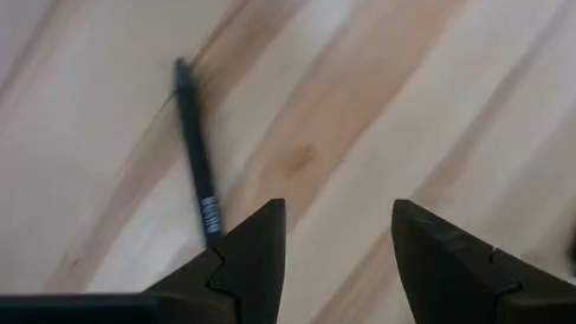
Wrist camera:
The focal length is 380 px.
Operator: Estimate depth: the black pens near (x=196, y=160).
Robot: ~17.6cm.
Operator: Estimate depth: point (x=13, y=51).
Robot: ~15.5cm.
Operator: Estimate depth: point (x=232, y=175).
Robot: ~18.8cm.
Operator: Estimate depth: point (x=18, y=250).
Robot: ~18.2cm.
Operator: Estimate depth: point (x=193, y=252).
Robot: ~19.8cm.
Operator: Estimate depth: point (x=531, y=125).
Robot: ~20.7cm.
